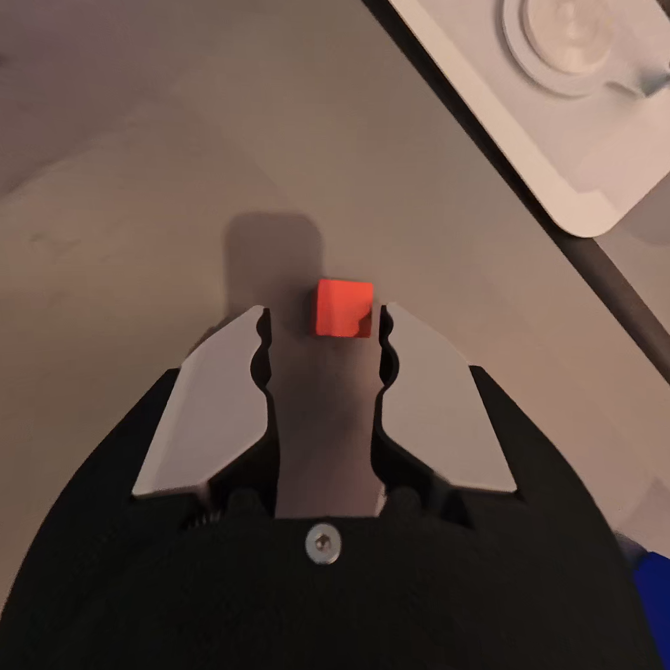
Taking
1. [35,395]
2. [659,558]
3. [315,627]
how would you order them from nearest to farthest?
1. [315,627]
2. [35,395]
3. [659,558]

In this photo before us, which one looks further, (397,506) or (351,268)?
(351,268)

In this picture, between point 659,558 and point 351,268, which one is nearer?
point 351,268

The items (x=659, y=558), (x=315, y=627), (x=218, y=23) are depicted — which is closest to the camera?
(x=315, y=627)

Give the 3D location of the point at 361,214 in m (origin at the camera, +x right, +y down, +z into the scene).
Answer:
(0.014, -0.066, 0.167)

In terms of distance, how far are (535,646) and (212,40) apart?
240 millimetres

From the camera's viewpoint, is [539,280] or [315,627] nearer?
[315,627]

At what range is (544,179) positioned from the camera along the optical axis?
7.31 inches

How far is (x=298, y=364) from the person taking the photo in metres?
0.16

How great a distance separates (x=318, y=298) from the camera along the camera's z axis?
136 mm

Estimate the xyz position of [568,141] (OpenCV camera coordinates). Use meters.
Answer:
(0.143, -0.119, 0.190)

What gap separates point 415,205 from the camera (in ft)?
0.57

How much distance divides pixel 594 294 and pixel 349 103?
18.4cm

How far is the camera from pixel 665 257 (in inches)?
8.10

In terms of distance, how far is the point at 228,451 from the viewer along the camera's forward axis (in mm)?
70

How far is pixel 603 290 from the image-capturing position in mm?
196

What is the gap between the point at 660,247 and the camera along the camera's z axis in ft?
0.67

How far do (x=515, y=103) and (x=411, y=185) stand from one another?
3.35 inches

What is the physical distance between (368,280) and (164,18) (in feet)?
0.55

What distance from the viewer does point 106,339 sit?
0.463 ft

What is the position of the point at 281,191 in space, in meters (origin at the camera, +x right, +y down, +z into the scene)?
(-0.028, -0.075, 0.159)

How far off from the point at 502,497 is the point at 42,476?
6.97 inches

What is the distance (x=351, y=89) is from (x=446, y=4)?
8.0 centimetres
